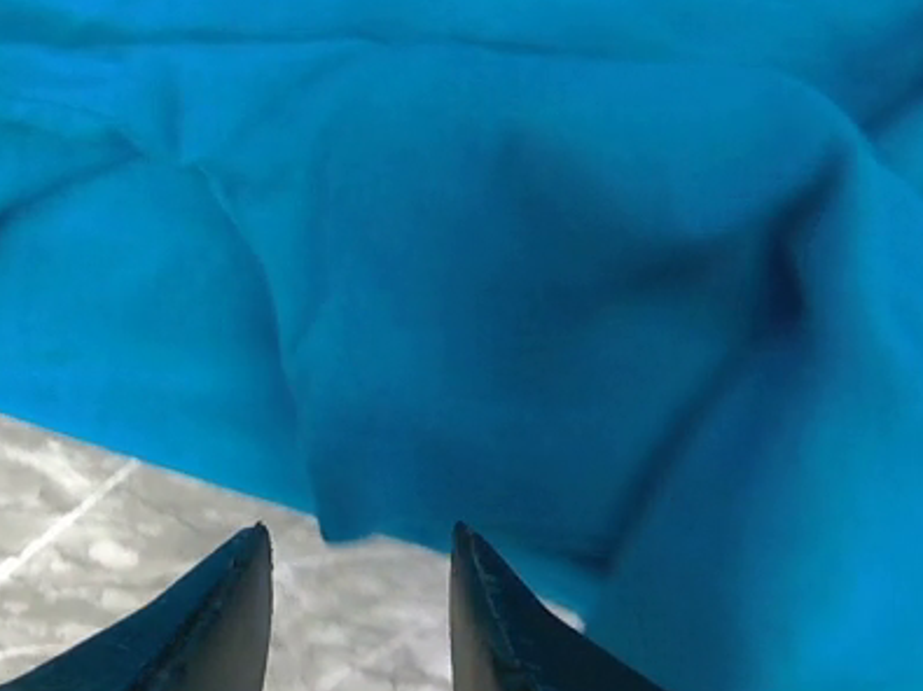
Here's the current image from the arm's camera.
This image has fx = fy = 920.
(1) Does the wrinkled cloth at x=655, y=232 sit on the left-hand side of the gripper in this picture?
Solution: no
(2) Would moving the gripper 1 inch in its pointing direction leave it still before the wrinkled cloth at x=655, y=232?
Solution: yes
